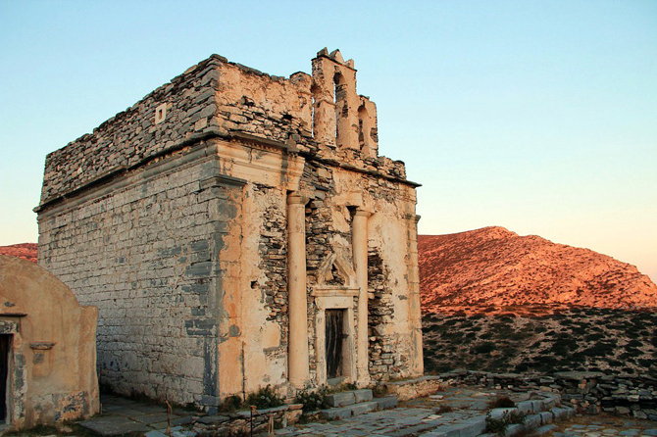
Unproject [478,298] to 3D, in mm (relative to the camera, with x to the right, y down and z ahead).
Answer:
(9740, 5205, 34125)

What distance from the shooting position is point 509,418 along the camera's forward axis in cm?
996

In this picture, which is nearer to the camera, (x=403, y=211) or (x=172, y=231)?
(x=172, y=231)

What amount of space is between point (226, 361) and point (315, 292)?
2776 millimetres

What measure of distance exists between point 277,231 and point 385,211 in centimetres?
419

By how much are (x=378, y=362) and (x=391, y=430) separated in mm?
4011

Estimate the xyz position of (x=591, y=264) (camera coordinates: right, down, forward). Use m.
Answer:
(18.23, 3.16, 36.28)

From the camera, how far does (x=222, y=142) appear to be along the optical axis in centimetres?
945

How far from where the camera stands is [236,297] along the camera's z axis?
366 inches

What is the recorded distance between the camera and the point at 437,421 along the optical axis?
376 inches

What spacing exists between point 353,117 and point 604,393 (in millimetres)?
9202

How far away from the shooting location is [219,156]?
9.39 metres

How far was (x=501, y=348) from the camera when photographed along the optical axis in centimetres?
2341

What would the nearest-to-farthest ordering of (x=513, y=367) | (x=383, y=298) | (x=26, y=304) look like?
(x=26, y=304)
(x=383, y=298)
(x=513, y=367)

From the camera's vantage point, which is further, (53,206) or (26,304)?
(53,206)

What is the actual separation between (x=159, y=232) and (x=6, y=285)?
2.84 m

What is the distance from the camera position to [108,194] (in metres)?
12.0

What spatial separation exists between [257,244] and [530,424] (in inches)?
251

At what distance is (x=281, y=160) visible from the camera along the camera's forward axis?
1048 cm

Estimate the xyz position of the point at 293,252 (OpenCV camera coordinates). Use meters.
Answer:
(-0.70, 0.68, 10.55)

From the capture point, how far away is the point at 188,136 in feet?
32.3

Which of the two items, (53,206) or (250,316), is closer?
(250,316)

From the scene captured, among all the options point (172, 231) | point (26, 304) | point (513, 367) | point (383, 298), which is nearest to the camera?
point (26, 304)
